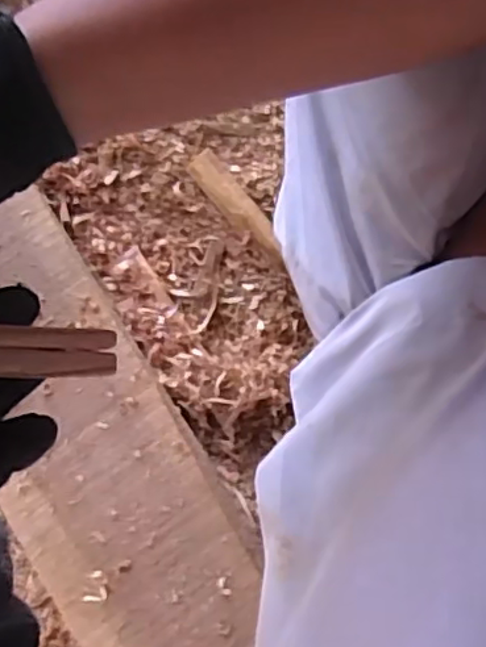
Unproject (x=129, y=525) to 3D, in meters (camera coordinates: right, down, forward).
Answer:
(-0.069, 0.118, 0.459)

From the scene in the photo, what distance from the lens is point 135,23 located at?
10.27 inches

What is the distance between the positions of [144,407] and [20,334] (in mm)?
175

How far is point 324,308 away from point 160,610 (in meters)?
0.203

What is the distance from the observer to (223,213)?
52.6 centimetres

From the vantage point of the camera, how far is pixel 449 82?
1.199 ft

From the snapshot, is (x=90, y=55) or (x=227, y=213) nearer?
(x=90, y=55)

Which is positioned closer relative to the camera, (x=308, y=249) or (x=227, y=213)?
(x=308, y=249)

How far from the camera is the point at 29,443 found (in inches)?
12.30

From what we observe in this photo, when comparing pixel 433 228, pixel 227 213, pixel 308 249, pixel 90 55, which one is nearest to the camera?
pixel 90 55

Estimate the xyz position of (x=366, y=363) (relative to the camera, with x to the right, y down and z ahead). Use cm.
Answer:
(6.6, 1.9, 40.8)

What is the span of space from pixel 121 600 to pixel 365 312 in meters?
0.221

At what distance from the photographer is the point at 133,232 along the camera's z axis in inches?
20.85

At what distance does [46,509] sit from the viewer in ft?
1.498

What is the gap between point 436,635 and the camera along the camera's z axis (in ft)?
1.006

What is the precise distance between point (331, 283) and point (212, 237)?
0.113m

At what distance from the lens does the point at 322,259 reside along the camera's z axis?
455 mm

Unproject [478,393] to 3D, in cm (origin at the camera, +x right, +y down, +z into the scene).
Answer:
(11.1, 3.1, 36.3)

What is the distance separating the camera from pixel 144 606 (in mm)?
456

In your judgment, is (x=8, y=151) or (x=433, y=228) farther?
(x=433, y=228)

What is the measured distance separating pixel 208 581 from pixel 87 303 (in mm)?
183

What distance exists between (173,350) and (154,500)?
10.3 cm

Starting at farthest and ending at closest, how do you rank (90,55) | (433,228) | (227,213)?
1. (227,213)
2. (433,228)
3. (90,55)
